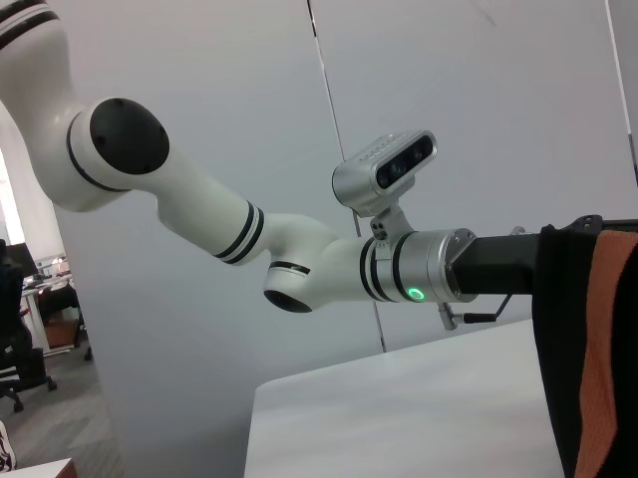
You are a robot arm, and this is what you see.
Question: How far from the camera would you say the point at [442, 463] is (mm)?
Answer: The point at [442, 463] sits about 501 mm away.

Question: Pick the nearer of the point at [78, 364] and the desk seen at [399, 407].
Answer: The desk seen at [399, 407] is nearer.

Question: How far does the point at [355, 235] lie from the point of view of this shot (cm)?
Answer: 84.8 cm or so.

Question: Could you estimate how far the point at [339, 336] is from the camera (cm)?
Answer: 85.8 cm or so.

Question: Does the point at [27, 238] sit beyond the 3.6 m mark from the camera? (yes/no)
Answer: yes

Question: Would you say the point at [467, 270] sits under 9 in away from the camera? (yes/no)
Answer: no

